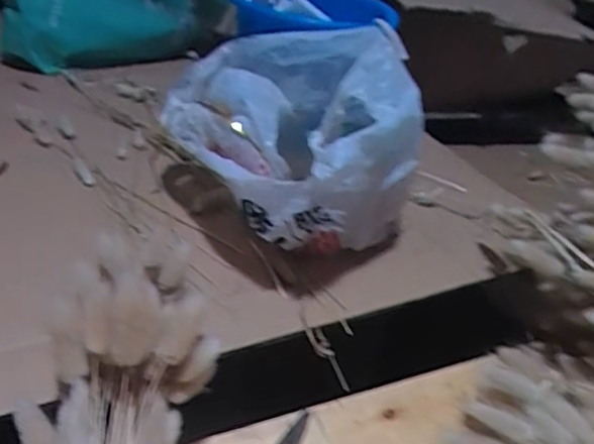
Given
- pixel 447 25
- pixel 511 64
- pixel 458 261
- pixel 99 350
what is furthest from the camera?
pixel 511 64

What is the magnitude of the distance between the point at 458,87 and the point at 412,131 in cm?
61.0

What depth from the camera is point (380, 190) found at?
553 mm

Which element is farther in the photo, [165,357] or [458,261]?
[458,261]

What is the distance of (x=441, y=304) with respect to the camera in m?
0.616

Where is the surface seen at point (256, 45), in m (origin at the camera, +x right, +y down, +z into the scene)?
(-0.043, -0.183, 0.607)

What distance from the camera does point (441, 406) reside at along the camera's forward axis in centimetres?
49.5

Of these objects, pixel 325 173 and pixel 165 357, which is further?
pixel 325 173

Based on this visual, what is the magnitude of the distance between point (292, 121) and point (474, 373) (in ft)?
1.028

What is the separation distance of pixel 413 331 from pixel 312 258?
0.175m

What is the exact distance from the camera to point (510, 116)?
3.837 feet

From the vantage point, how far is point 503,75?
109.8 cm

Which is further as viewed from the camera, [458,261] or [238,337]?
[458,261]

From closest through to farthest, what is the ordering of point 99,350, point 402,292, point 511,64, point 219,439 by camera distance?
point 99,350, point 219,439, point 402,292, point 511,64

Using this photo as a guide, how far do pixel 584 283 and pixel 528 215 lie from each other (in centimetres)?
9.1

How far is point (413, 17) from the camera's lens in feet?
3.048

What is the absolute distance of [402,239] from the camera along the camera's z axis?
651mm

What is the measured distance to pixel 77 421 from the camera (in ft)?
1.084

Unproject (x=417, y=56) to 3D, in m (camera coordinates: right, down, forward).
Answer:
(0.208, -0.286, 1.003)

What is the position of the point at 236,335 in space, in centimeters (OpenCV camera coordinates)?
(-5.0, 9.5, 48.6)

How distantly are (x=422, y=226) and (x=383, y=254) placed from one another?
8.5 centimetres

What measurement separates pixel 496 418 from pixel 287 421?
6.18 inches

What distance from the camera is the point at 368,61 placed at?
1.687 feet
